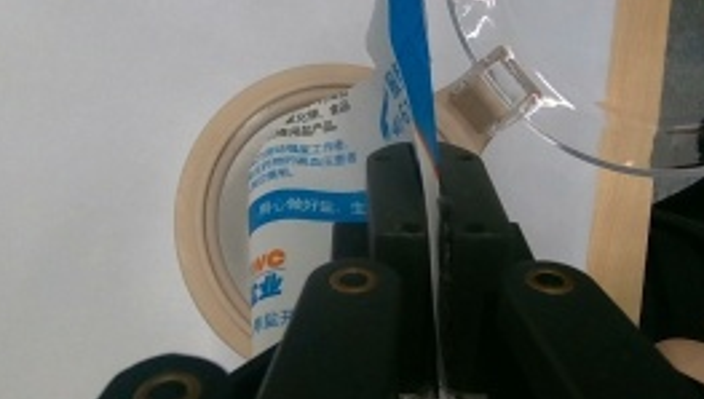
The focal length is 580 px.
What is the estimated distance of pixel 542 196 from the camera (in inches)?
10.09

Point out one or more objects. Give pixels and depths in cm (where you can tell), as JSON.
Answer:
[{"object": "clear bowl", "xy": [667, 6]}, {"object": "beige tape roll", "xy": [215, 178], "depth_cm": 13.7}]

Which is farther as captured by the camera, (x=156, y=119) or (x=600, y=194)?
(x=600, y=194)

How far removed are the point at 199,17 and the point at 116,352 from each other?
13.3cm

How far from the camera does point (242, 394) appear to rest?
0.066 metres

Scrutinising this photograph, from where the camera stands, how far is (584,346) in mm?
63

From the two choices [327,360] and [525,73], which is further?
[525,73]

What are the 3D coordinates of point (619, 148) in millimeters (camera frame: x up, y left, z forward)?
(11, -58, 123)

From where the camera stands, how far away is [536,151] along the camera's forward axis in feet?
0.852

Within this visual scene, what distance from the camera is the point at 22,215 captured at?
213mm

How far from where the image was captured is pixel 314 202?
11.3 centimetres

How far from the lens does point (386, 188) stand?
97 mm

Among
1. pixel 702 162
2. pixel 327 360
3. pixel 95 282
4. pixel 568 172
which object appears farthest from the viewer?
pixel 568 172

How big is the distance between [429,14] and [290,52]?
0.218ft

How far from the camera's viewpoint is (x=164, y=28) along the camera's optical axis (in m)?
0.234

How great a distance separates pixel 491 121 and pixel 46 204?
16.3 centimetres

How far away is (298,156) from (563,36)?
20.1 centimetres

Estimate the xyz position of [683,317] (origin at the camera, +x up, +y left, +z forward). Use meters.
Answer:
(-0.072, -0.204, 0.344)
